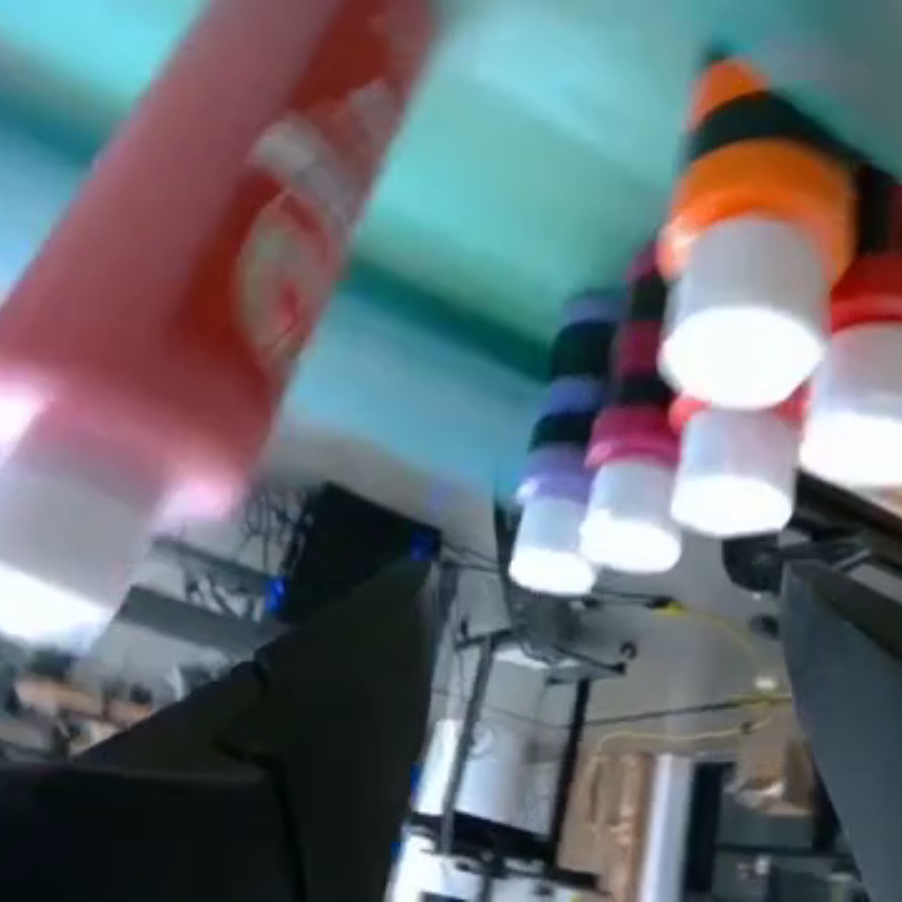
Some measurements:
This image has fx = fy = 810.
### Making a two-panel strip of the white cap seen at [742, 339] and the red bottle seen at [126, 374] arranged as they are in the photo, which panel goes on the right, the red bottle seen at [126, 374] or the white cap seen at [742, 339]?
the white cap

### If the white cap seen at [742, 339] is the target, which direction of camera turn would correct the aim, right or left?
right

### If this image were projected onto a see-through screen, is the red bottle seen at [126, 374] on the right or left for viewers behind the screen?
right

